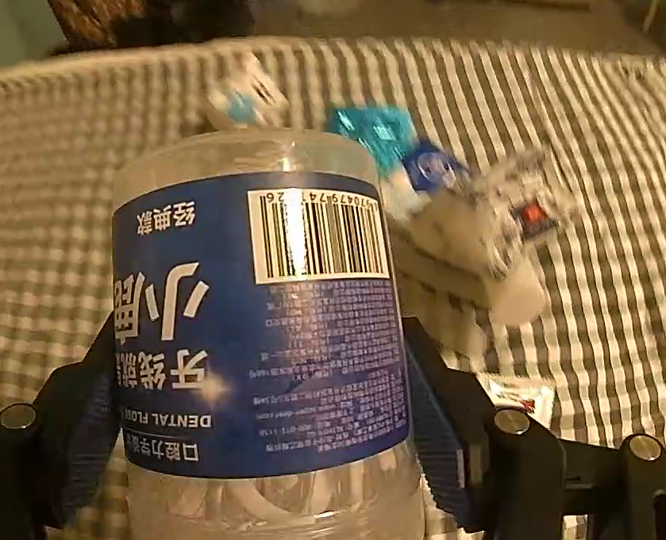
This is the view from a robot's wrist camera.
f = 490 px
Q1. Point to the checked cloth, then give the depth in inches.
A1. (623, 297), 12.4 in

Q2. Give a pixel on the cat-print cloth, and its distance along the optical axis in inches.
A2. cat-print cloth not found

